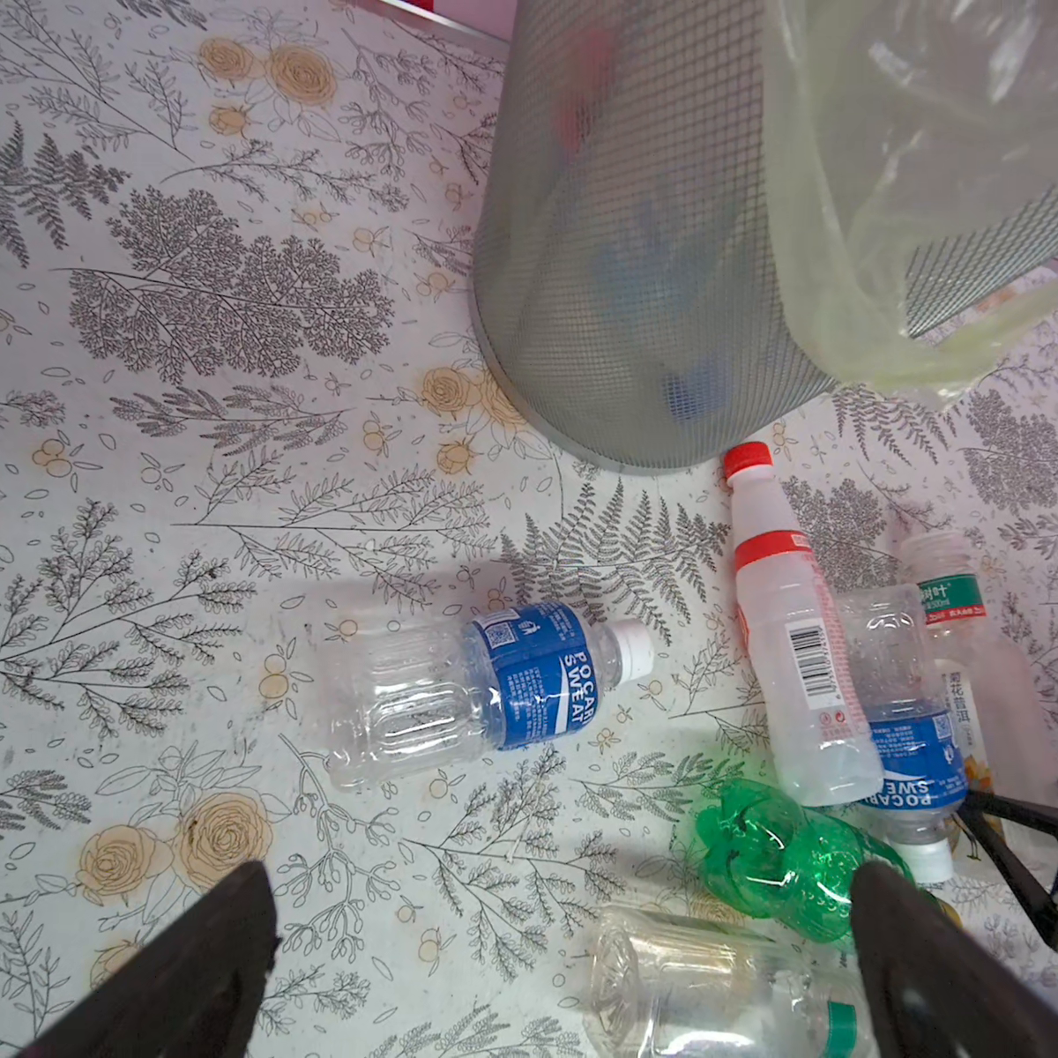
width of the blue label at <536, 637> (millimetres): 46
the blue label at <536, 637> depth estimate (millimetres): 277
